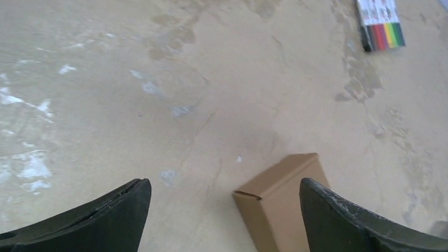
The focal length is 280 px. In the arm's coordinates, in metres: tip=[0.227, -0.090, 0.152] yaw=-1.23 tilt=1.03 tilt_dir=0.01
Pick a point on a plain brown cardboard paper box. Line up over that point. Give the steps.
Plain brown cardboard paper box: pixel (267, 198)
Going straight down, the gripper lands at: (161, 178)
Offset right in the picture ≈ 0.092 m
Offset up in the picture ≈ -0.019 m
Picture right, in the arm's axes = (cos(yaw), sin(yaw)) = (cos(-1.23), sin(-1.23)) = (0.334, -0.942)
Picture up, in the arm's axes = (-sin(yaw), cos(yaw)) = (0.942, 0.334)
Move = offset right * picture right + offset up * picture up = 0.092 * (0.334, -0.942) + (-0.019) * (0.942, 0.334) = (0.013, -0.093) m
Goal = tip + move = (0.227, -0.090) + (0.013, -0.093) = (0.240, -0.183) m
Length of the move = sqrt(0.013^2 + (-0.093)^2) = 0.094 m
Lined up before the move (within 0.02 m)? 0.094 >= 0.02, so no
